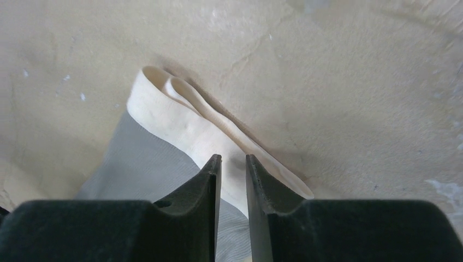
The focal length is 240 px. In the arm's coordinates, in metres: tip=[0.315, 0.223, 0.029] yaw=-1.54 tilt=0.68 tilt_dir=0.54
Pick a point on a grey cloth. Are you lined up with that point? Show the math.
Grey cloth: pixel (145, 168)
Going straight down, the gripper lands at: (239, 153)
Offset right in the picture ~ -0.091 m
Offset up in the picture ~ -0.031 m
Picture right, in the arm's axes = (cos(yaw), sin(yaw)) = (cos(-1.54), sin(-1.54)) = (0.031, -1.000)
Picture up, in the arm's axes = (-sin(yaw), cos(yaw)) = (1.000, 0.031)
Move = offset right * picture right + offset up * picture up = -0.091 * (0.031, -1.000) + (-0.031) * (1.000, 0.031) = (-0.034, 0.090) m
Goal = tip + move = (0.315, 0.223) + (-0.034, 0.090) = (0.281, 0.313) m
Distance to move = sqrt((-0.034)**2 + 0.090**2) = 0.096 m
Lined up (within 0.02 m)? 0.096 >= 0.02, so no
